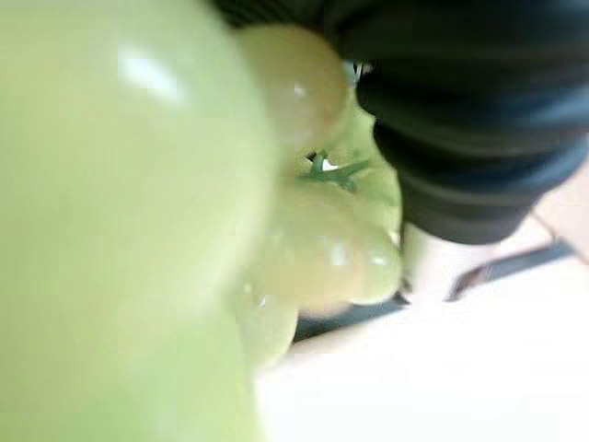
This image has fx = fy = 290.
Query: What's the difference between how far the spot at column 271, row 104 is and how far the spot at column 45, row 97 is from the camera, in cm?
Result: 2.6 centimetres
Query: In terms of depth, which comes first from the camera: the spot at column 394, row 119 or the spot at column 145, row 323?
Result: the spot at column 394, row 119
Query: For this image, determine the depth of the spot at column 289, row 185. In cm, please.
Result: 7.2 centimetres
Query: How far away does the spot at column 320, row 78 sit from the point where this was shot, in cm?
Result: 8.0 centimetres
